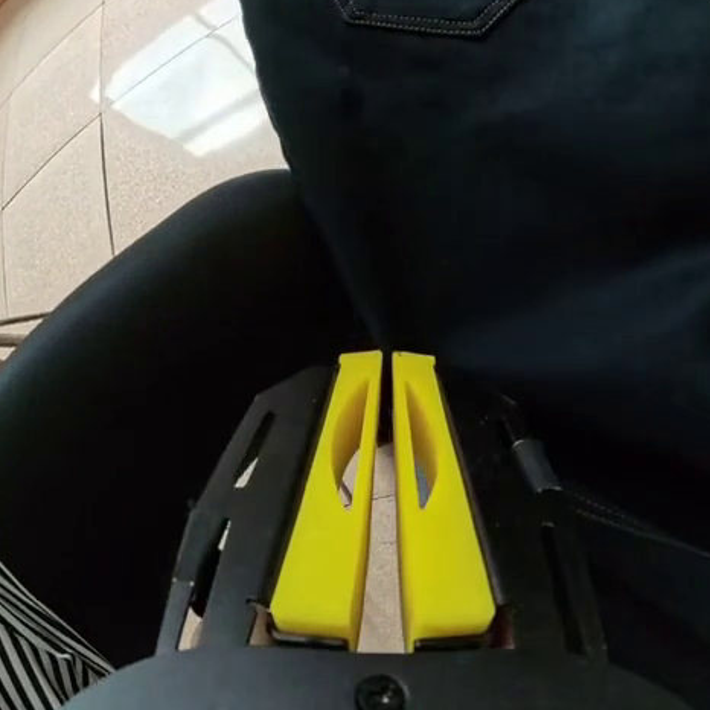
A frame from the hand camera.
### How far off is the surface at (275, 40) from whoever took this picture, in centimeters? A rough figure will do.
28

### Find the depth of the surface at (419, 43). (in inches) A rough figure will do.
10

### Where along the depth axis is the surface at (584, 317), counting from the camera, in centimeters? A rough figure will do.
22

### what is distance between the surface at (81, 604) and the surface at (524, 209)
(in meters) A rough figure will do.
0.38

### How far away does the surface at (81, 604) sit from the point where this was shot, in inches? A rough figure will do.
9

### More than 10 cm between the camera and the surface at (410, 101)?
Yes.

